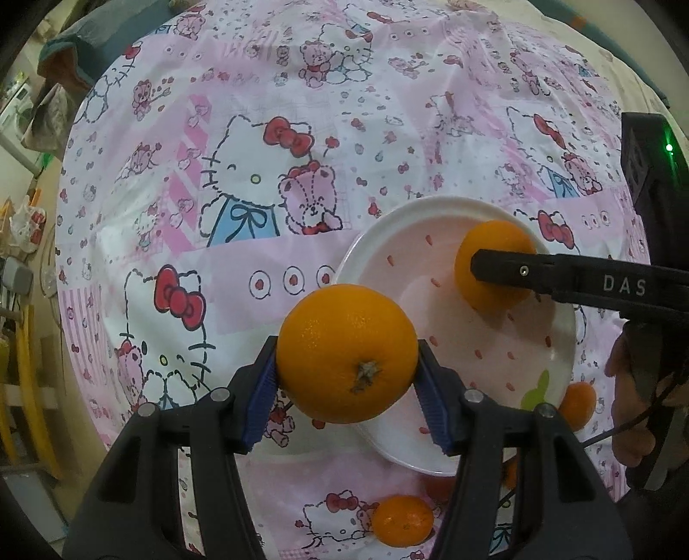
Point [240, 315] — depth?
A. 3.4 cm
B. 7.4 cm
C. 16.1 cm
C
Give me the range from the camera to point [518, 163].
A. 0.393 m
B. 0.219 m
B
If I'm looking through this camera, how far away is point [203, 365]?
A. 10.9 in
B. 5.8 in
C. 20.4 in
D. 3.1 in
B
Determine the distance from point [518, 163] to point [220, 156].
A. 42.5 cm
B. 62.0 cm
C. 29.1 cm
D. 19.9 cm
C
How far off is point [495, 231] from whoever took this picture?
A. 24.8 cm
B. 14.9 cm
B
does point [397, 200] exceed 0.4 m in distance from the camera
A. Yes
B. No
B
